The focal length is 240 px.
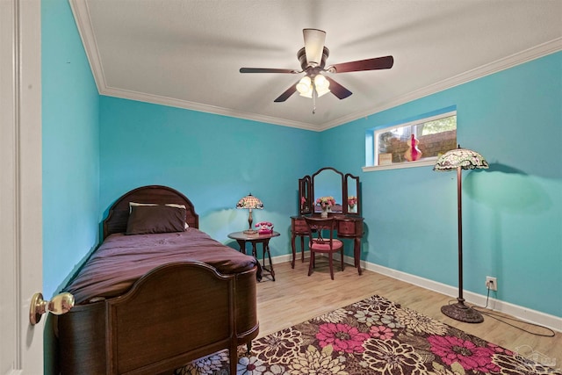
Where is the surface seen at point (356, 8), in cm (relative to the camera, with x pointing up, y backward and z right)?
(126, -168, 53)

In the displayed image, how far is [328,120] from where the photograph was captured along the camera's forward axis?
14.2 feet

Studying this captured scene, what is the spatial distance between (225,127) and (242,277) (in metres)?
2.66

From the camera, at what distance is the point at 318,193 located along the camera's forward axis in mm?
4297

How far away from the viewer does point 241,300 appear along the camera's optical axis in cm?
161

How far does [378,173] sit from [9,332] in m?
3.74

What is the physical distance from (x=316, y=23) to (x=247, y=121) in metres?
2.24

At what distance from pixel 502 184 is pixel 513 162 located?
224 millimetres

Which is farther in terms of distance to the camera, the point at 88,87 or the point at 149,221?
the point at 149,221

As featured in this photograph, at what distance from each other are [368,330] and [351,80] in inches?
101

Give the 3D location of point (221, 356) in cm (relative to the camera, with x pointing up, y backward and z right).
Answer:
(-127, -180, -45)

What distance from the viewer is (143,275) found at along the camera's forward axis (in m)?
1.29

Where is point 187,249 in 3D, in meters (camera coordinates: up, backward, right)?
(-0.49, -1.90, -0.74)

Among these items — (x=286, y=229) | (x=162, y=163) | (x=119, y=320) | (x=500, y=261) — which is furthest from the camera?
(x=286, y=229)

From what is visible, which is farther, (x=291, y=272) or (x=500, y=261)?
(x=291, y=272)

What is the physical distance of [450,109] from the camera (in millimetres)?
2879

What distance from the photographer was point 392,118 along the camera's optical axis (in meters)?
3.40

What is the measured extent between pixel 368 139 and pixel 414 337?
2.73 m

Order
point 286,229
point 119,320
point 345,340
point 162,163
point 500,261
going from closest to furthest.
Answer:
point 119,320, point 345,340, point 500,261, point 162,163, point 286,229

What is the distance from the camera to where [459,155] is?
2.22 m

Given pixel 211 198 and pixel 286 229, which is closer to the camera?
pixel 211 198

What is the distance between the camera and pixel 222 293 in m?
1.53

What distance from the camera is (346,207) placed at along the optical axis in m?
3.92
